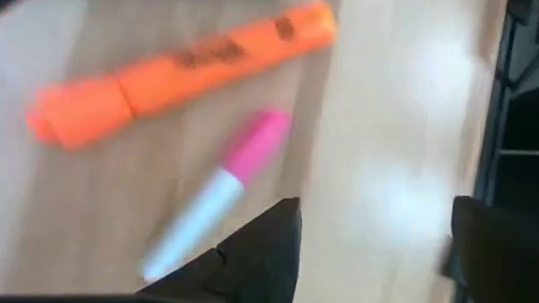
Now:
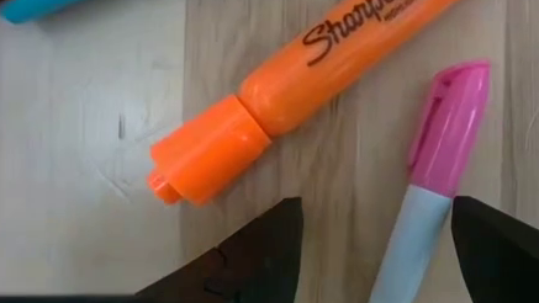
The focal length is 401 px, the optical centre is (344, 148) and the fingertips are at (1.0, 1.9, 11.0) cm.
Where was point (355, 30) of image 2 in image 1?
[207, 64]
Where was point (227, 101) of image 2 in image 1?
[108, 80]
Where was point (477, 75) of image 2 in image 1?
[278, 119]
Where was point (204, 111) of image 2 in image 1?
[88, 80]
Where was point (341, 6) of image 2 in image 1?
[201, 46]
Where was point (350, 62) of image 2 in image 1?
[200, 82]
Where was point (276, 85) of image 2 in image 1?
[146, 81]
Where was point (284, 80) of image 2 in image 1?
[152, 79]
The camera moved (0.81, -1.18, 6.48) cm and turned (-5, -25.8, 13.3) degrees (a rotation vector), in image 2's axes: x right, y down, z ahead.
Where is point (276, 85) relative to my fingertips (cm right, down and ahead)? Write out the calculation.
Same point in image 1: (146, 81)
Lens distortion: small
Corrected for the turn = (146, 81) rotated by (5, 25.8, -13.3) degrees = (325, 77)
Parallax in x = 325 - 276 = 49 px
Pixels from centre = 325 - 344 = -19 px
Depth = (focal length * move right - pixels from centre * move ahead) / parallax = (401 * 0.81 - (-19) * 6.48) / 49 = (324.81 - (-123.12)) / 49 = 447.93 / 49 = 9.1 cm
Right of the camera = (x - centre x) * depth / focal length = (276 - 344) * 9.1 / 401 = -1.5 cm
Down from the camera = (y - centre y) * depth / focal length = (85 - 148) * 9.1 / 401 = -1.4 cm
Offset = (right, down, depth) - fingertips = (-1.5, -1.4, 9.1) - (1.0, 1.9, 11.0) = (-2.5, -3.3, -1.9) cm
Would closing now pinch that exact spot? no
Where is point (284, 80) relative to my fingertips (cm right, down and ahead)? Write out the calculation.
Same point in image 1: (152, 79)
Lens distortion: small
Corrected for the turn = (152, 79) rotated by (5, 25.8, -13.3) degrees = (330, 74)
Parallax in x = 330 - 284 = 46 px
Pixels from centre = 330 - 344 = -14 px
Depth = (focal length * move right - pixels from centre * move ahead) / parallax = (401 * 0.81 - (-14) * 6.48) / 46 = (324.81 - (-90.72)) / 46 = 415.53 / 46 = 9.0 cm
Right of the camera = (x - centre x) * depth / focal length = (284 - 344) * 9.0 / 401 = -1.3 cm
Down from the camera = (y - centre y) * depth / focal length = (80 - 148) * 9.0 / 401 = -1.5 cm
Offset = (right, down, depth) - fingertips = (-1.3, -1.5, 9.0) - (1.0, 1.9, 11.0) = (-2.3, -3.4, -2.0) cm
Would closing now pinch that exact spot? no
